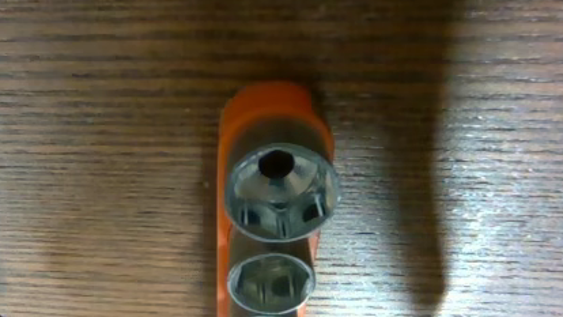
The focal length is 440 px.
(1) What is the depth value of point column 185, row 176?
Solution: 8 cm
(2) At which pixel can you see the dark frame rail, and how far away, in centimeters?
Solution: I don't see a dark frame rail.
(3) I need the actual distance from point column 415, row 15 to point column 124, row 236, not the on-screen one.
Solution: 7 cm
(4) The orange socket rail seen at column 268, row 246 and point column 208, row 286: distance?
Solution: 4 cm
